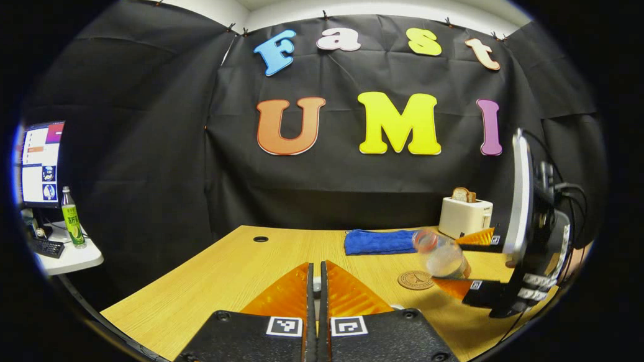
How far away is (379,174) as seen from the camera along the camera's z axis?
68.1 cm

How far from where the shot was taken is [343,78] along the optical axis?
2.358ft

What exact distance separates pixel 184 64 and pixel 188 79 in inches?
3.95

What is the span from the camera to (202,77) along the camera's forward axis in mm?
676

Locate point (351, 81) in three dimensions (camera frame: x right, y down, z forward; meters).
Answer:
(0.124, -0.465, 0.709)

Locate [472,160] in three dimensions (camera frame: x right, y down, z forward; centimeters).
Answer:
(61.0, -9.3, 62.3)

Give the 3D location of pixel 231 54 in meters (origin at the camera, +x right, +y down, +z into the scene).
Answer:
(-0.507, -0.803, 0.795)

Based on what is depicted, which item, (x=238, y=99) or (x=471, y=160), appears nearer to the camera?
(x=471, y=160)

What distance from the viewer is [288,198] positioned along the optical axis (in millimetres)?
722

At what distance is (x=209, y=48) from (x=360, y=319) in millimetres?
1209

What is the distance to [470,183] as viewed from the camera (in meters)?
0.630

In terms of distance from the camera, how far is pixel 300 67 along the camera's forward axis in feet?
2.506

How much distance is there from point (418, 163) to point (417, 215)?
8.71 inches

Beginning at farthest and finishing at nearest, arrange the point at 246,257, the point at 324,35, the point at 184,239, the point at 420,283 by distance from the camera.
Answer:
the point at 324,35, the point at 184,239, the point at 246,257, the point at 420,283

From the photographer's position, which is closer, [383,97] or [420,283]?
[420,283]

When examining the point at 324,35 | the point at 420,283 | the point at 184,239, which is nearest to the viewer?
the point at 420,283

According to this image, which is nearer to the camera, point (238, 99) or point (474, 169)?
point (474, 169)

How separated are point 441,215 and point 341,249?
0.411 m

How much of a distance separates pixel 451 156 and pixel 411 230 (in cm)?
36.0

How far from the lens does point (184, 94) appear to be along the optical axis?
0.606 m

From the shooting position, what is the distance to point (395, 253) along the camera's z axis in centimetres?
48.6

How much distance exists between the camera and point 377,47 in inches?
27.04

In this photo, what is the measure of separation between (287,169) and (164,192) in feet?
1.612
